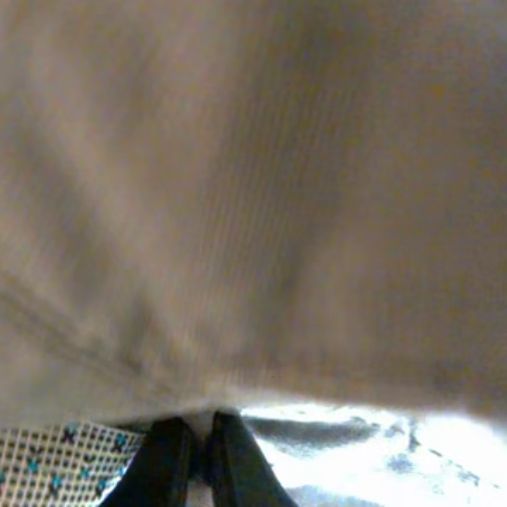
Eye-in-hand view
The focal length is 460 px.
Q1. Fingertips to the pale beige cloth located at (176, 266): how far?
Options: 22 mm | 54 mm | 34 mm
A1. 34 mm

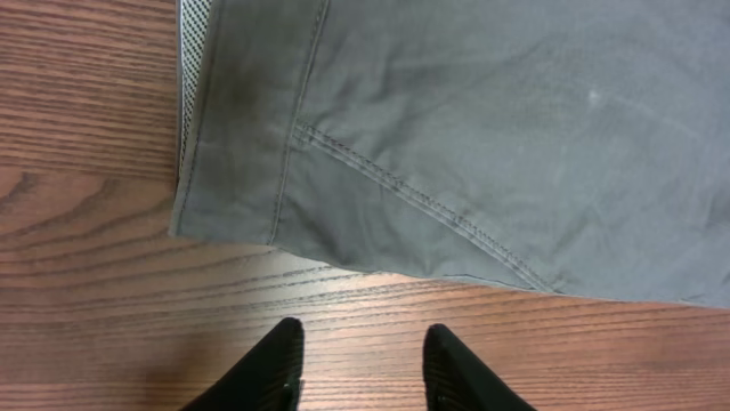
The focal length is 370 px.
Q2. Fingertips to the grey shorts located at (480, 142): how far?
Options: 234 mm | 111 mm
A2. 111 mm

